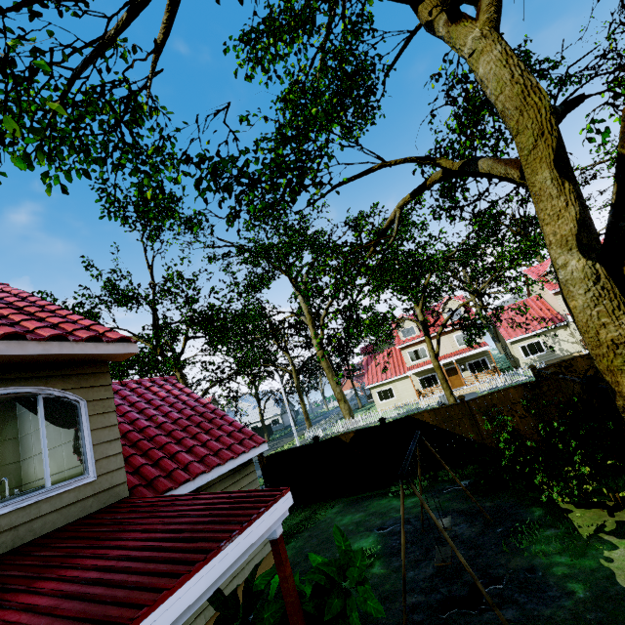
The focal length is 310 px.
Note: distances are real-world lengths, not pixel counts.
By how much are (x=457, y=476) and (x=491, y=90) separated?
36.6ft

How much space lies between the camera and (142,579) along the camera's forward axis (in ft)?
8.98

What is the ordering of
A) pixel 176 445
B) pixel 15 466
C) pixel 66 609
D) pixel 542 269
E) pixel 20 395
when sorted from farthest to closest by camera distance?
pixel 542 269, pixel 176 445, pixel 15 466, pixel 20 395, pixel 66 609

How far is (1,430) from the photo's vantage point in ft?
21.7

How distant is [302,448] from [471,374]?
24076 mm

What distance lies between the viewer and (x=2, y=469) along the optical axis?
21.0 ft

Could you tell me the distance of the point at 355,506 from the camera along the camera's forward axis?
1139 centimetres

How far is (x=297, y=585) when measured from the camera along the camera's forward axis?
4719 mm

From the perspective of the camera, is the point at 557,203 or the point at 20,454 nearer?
the point at 557,203

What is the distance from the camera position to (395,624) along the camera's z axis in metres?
5.62

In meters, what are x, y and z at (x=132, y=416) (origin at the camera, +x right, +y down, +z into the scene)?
(-5.02, 2.90, 8.70)

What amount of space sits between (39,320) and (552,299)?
3746 cm

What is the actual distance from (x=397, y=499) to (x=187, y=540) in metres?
9.46

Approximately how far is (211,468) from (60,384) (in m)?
4.26

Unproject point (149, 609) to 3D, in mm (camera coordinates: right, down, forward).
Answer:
(-1190, 2176, 2287)

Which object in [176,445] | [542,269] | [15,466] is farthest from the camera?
[542,269]

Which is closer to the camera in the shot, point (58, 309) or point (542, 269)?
point (58, 309)

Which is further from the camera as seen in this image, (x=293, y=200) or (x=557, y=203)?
(x=293, y=200)

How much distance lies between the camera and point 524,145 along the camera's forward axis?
282cm

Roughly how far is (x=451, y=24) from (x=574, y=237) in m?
2.84

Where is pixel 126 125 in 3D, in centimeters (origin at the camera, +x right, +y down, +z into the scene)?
(-513, -516, 862)

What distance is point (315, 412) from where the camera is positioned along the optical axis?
77.8m

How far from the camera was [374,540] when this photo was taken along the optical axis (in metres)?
8.65
